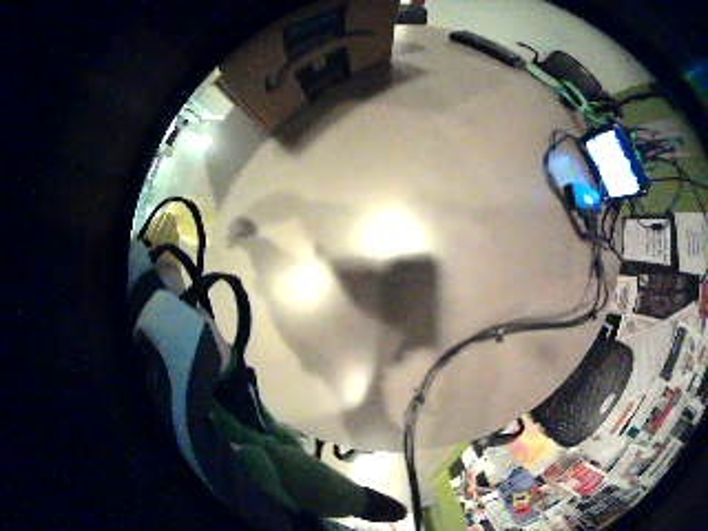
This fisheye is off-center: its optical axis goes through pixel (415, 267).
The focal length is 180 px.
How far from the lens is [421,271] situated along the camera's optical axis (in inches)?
6.42

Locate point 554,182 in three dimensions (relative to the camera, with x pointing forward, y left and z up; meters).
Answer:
(0.190, -0.200, 0.123)

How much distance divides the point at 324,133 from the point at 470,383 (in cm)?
32.8

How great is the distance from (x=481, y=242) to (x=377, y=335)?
0.134 m

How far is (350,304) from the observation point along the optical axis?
154mm

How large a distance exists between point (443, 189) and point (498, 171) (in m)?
0.077

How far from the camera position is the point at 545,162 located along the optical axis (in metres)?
0.186

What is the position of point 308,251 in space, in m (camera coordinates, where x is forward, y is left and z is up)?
(0.148, 0.098, 0.015)

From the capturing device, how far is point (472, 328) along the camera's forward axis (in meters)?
0.172

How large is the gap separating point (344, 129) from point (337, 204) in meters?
0.093

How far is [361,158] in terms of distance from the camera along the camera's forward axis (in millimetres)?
153

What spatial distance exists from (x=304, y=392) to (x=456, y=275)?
0.212m

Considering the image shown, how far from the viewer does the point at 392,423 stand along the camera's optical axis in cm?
16.2

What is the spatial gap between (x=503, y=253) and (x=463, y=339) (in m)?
0.098

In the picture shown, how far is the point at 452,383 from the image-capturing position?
0.172m

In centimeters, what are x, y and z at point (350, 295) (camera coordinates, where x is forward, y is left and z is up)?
(15.4, 5.8, -2.5)

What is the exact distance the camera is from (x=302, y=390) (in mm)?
144

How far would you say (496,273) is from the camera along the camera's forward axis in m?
0.175
